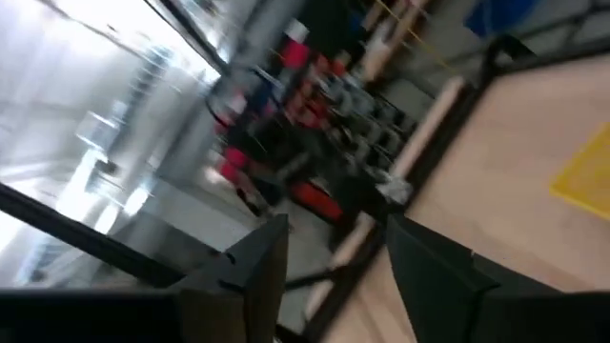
Forward distance along the gripper's pointing direction, fingertips to the yellow basket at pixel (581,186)? A rough figure will do.
~19 centimetres.

Horizontal alignment with the yellow basket requires moving which way, left or right?
Right.

